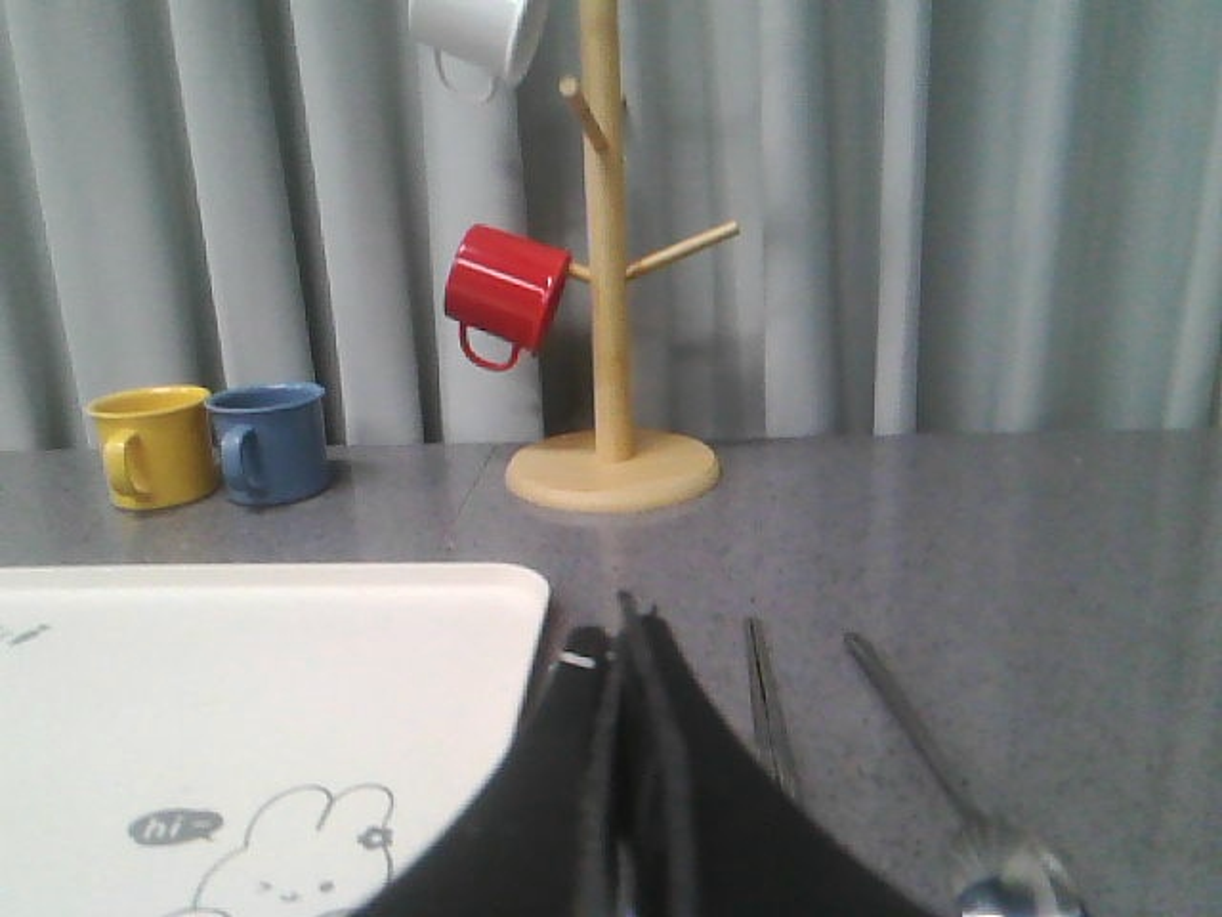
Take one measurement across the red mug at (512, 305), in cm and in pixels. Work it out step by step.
Physical size ≈ 7.1 cm
Edges: (447, 284), (553, 318)
Apparent size = √((553 - 447)² + (318 - 284)²) = 111 px
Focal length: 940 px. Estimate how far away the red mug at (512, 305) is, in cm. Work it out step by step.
Distance = focal length × physical size / apparent size = 940 × 7.1 / 111 = 60.1 cm
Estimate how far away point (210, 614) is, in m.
0.470
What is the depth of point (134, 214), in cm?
69.9
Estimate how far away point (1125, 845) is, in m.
0.300
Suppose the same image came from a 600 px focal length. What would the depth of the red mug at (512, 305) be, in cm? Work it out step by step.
Distance = focal length × physical size / apparent size = 600 × 7.1 / 111 = 38.4 cm
